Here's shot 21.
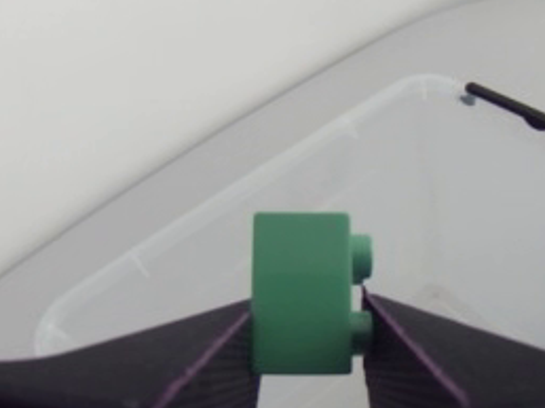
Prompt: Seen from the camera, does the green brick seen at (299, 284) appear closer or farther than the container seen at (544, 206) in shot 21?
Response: closer

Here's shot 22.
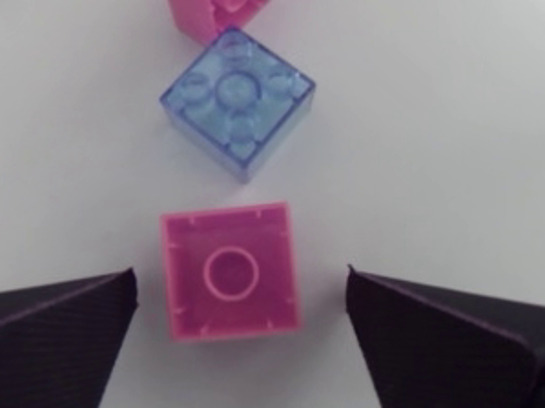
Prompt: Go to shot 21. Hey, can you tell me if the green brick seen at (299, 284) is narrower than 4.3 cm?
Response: yes

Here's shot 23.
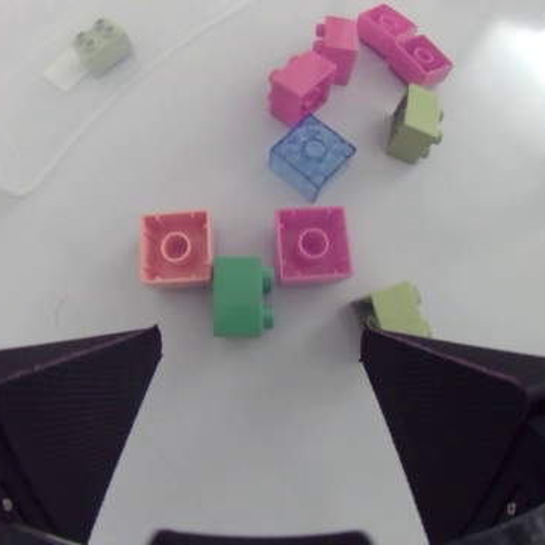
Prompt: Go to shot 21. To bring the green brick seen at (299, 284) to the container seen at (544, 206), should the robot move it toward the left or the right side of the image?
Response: right

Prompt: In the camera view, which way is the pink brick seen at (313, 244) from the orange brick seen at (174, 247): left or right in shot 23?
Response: right

